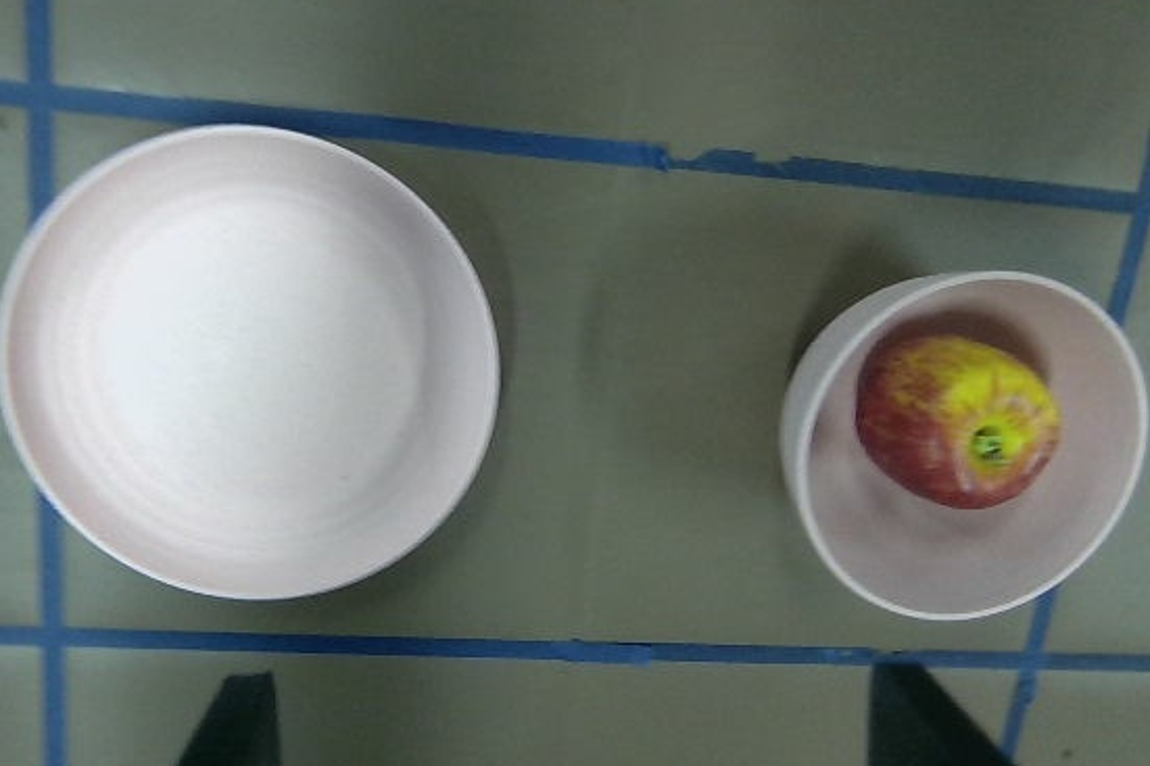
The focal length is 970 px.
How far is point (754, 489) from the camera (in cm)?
46.3
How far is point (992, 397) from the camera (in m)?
0.391
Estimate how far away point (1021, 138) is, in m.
0.433
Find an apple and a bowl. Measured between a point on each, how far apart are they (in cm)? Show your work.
Apple: pixel (954, 416), depth: about 39.2 cm
Bowl: pixel (927, 560), depth: about 44.3 cm
Difference across the image: about 7.1 cm
Depth difference = 44.3 - 39.2 = 5.1 cm
Straight-line distance = sqrt(difference across the image^2 + depth difference^2) = sqrt(7.1^2 + 5.1^2) = 8.7 cm
